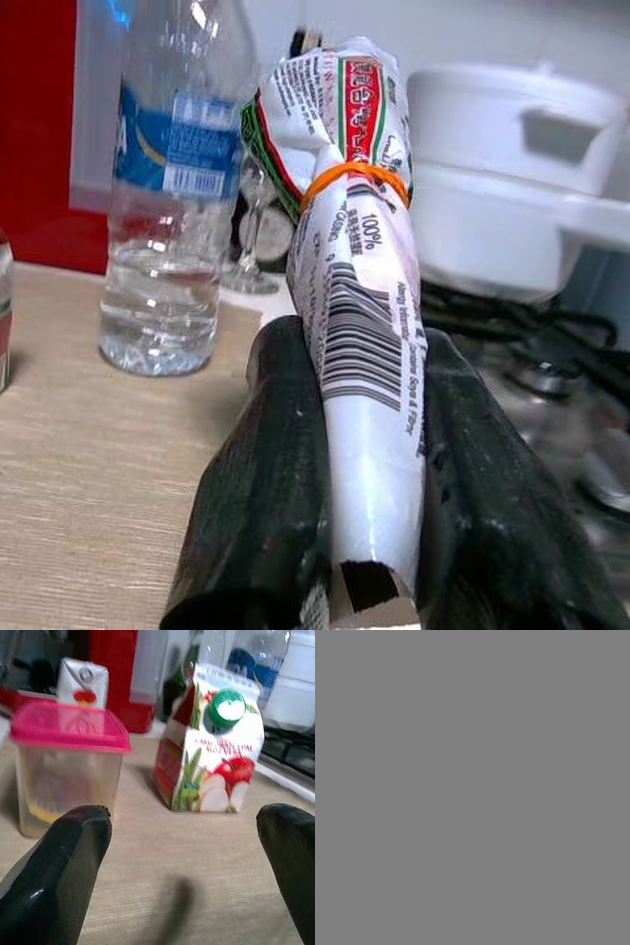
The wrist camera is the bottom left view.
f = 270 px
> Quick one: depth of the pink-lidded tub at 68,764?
5.4 inches.
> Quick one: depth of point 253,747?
8.3 inches.
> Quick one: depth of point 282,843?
3.3 inches.
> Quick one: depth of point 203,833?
7.5 inches.
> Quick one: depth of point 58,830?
2.9 inches.
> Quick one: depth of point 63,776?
5.5 inches.
